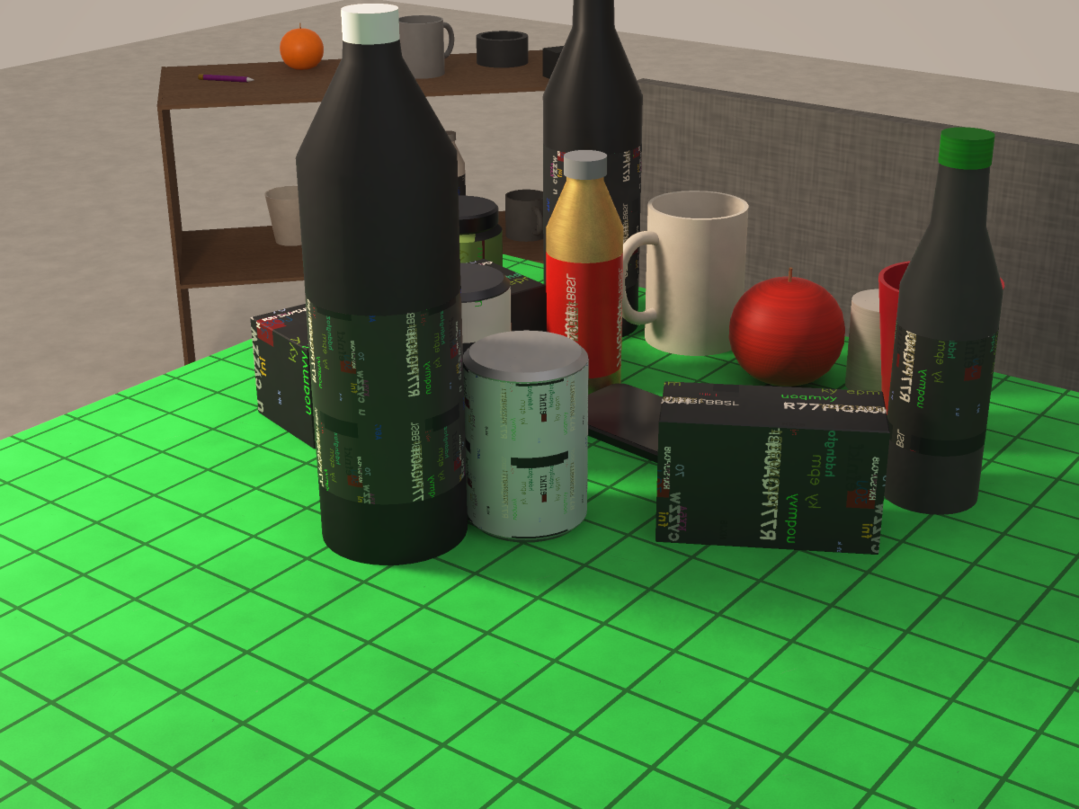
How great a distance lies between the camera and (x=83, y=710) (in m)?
0.776

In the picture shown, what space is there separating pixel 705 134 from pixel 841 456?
74.2 cm

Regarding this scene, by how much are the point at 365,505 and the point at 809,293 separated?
388mm

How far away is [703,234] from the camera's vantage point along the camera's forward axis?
115.7 centimetres

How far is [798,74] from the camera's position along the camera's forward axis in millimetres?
5602

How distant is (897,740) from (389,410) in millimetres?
322

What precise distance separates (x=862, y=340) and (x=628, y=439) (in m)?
0.196

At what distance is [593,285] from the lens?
109.0 centimetres

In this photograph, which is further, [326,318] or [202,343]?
[202,343]

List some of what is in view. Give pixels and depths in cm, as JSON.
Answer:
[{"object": "bottle", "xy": [946, 340], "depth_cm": 91.3}]

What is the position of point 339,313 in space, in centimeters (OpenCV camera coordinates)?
(-10.9, -5.0, 84.7)

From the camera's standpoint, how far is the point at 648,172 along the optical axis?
64.02 inches

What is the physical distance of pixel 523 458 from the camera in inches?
35.54

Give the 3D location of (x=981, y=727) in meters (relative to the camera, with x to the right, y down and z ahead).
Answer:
(0.215, 0.157, 0.759)

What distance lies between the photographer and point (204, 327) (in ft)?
10.933

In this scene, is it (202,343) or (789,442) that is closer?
(789,442)

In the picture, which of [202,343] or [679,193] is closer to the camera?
[679,193]

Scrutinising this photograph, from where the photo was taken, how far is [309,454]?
1.042m
